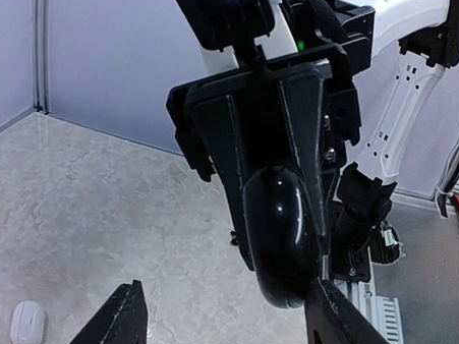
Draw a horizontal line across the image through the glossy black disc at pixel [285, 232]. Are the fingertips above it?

No.

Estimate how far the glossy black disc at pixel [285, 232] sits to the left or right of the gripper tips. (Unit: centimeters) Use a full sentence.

The lateral offset of the glossy black disc at pixel [285, 232] from the gripper fingertips is 1.8cm to the right.

